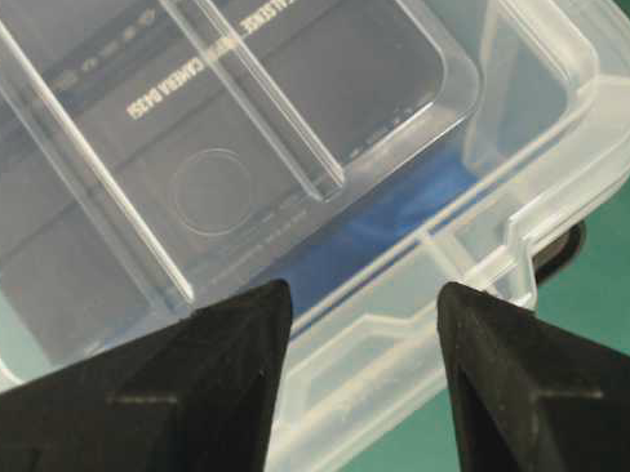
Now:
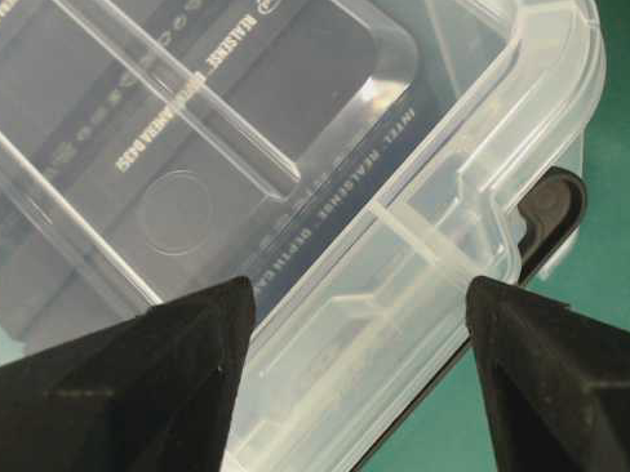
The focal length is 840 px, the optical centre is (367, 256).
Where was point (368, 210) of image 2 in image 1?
[414, 236]
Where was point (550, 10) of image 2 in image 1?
[623, 83]
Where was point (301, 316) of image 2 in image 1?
[337, 324]
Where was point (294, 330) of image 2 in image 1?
[328, 337]
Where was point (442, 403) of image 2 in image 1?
hidden
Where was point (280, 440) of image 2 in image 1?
[295, 435]
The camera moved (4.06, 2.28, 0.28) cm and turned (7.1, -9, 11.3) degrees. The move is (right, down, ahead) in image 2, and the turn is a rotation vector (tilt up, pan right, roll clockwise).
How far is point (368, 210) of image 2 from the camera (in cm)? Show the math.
In image 1: (414, 236)
Lens distortion: small
Without the rotation = (414, 236) rotated by (-7.1, 9, -11.3) degrees = (554, 318)
Shift in x = 554 - 368 = 186 px
Pixels from centre = 554 - 367 = 187 px
Depth = (focal length * move right - pixels from centre * move ahead) / shift = (840 * 4.06 - 187 * 0.28) / 186 = (3410.4 - 52.36) / 186 = 3358.04 / 186 = 18.1 cm
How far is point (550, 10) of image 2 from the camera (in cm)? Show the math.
In image 1: (623, 83)
Lens distortion: small
Without the rotation = (623, 83) rotated by (-7.1, 9, -11.3) degrees = (736, 120)
Shift in x = 736 - 550 = 186 px
Pixels from centre = 736 - 367 = 369 px
Depth = (focal length * move right - pixels from centre * move ahead) / shift = (840 * 4.06 - 369 * 0.28) / 186 = (3410.4 - 103.32) / 186 = 3307.08 / 186 = 17.8 cm
